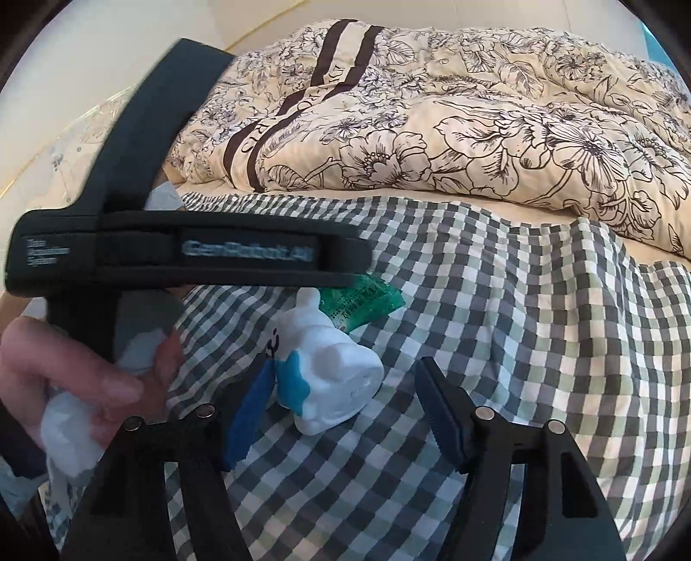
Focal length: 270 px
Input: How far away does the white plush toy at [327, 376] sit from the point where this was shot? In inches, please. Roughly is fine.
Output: 4 inches
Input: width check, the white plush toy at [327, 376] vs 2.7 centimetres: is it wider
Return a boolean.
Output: True
